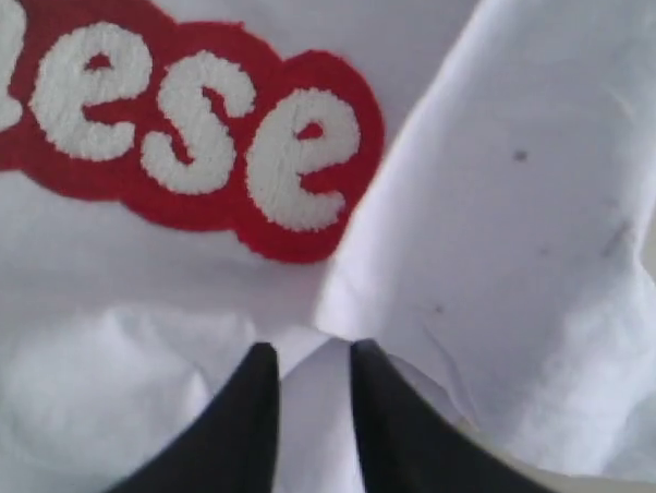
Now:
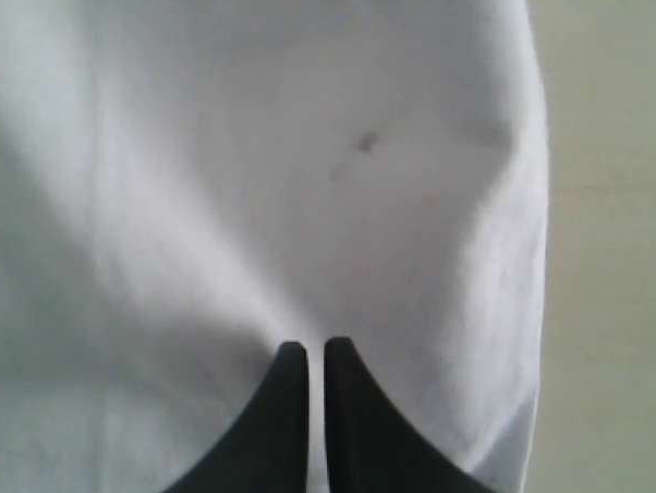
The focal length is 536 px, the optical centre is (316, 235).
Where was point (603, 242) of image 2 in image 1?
out of view
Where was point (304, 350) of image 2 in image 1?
on the gripper
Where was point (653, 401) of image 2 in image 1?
out of view
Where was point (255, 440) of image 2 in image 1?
on the gripper
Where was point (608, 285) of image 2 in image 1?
out of view
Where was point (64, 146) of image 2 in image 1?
out of view
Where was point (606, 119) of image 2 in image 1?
out of view
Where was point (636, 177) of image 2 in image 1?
out of view
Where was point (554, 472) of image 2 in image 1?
out of view
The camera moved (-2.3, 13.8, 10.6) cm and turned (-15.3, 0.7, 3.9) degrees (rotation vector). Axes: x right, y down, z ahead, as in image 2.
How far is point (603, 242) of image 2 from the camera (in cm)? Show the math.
Match in image 1: out of view, so can't triangulate
Depth ≈ 14.2 cm
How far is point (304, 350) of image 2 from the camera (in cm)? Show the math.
Match in image 1: it moves with the camera, so can't triangulate
Depth ≈ 11.0 cm
